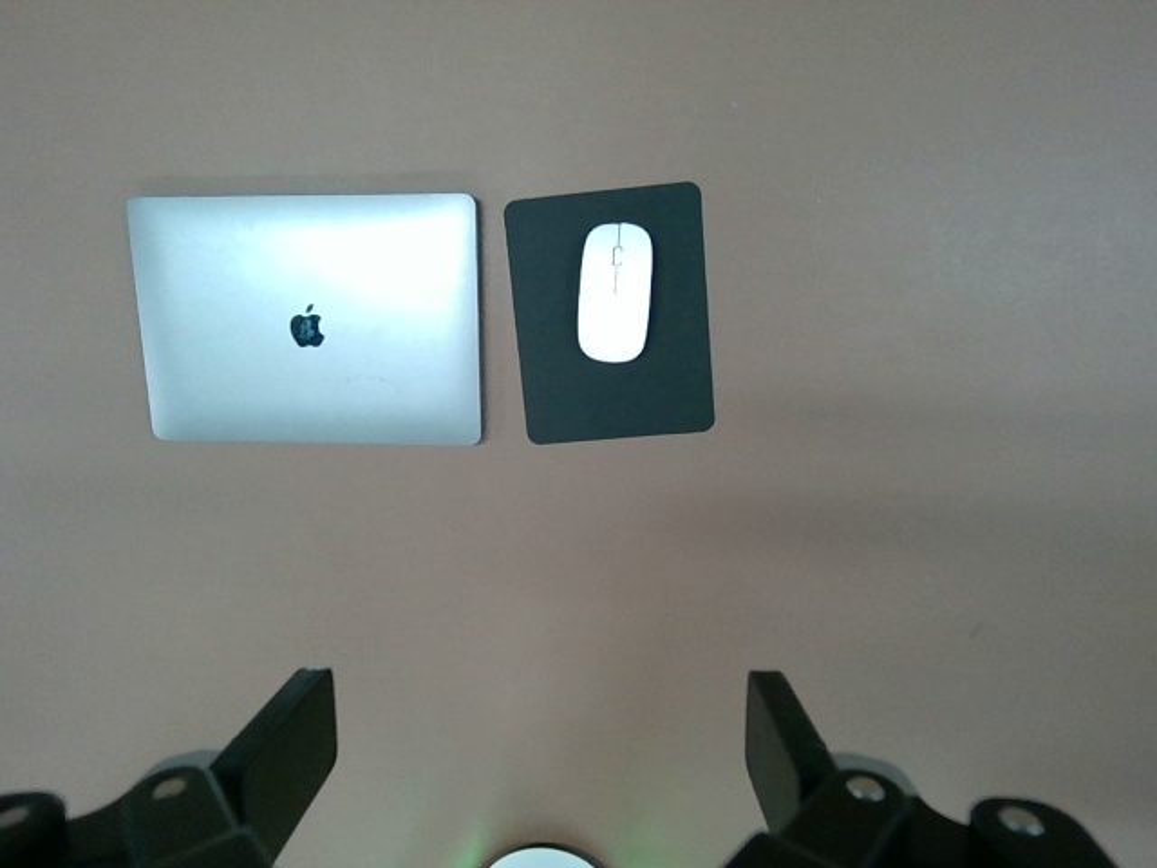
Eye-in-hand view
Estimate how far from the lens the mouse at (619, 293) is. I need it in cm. The depth is 58.3 centimeters.
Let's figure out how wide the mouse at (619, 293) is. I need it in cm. I'd estimate 5.9 centimeters.
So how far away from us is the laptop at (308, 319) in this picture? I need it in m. 0.605 meters from the camera.
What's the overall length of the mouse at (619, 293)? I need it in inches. Somewhere around 4.5 inches.
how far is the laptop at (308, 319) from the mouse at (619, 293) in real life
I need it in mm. 270 millimeters or so.
